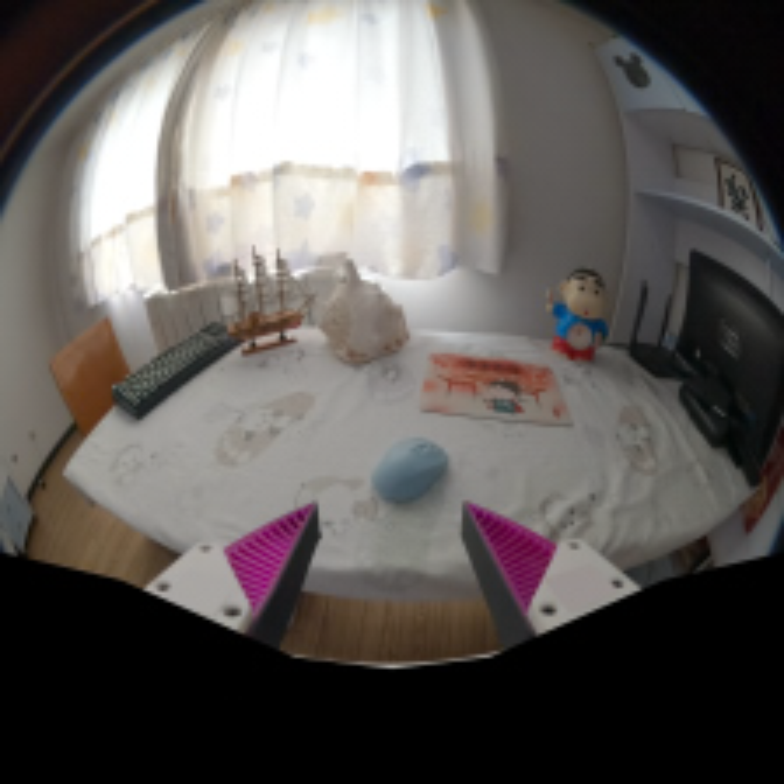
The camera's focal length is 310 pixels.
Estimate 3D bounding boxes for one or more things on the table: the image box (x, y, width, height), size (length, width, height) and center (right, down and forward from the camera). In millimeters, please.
- blue computer mouse: [371, 438, 77, 66]; [89, 55, 37]; [21, 93, 347] mm

